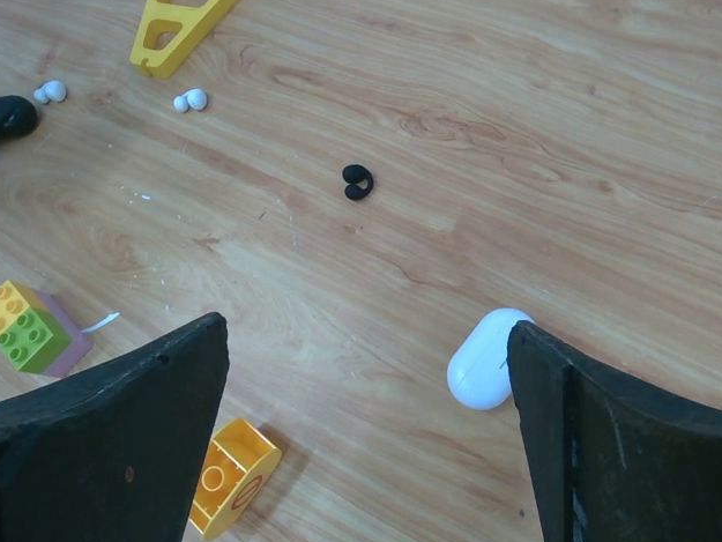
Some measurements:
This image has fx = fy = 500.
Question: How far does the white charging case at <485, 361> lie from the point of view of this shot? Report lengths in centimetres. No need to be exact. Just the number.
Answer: 29

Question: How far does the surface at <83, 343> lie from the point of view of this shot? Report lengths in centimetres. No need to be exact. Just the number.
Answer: 37

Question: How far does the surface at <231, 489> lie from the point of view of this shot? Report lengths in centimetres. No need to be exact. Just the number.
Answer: 28

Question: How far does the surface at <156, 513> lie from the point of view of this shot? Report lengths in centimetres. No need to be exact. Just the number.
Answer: 10

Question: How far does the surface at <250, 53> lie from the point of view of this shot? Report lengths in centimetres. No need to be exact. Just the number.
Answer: 44

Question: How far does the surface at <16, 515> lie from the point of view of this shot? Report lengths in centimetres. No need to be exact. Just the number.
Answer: 7

